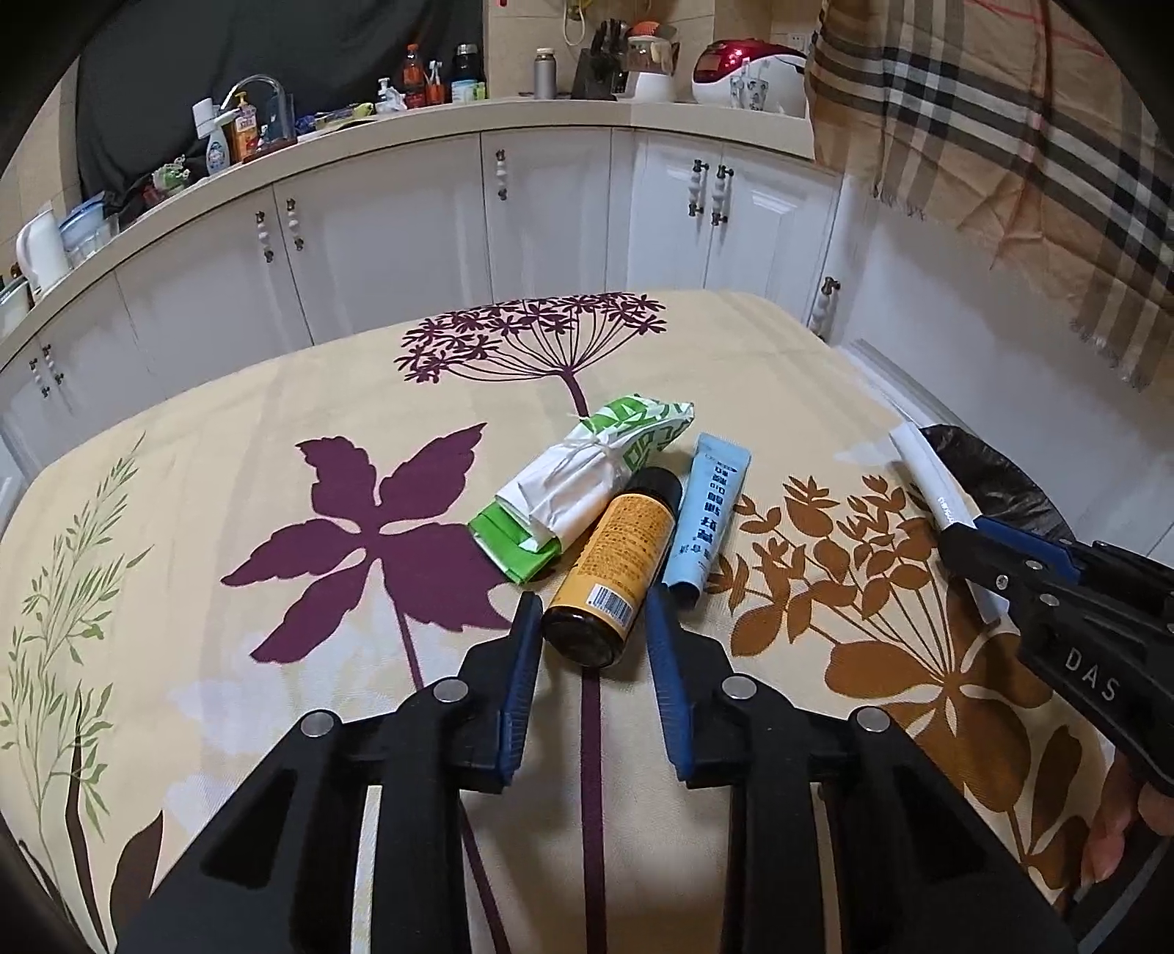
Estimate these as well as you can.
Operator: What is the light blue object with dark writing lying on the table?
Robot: A squeeze tube
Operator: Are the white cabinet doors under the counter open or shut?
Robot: The white cabinet doors are shut.
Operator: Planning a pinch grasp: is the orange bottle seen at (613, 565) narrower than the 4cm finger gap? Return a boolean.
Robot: True
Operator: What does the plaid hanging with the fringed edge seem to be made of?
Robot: Woven fabric
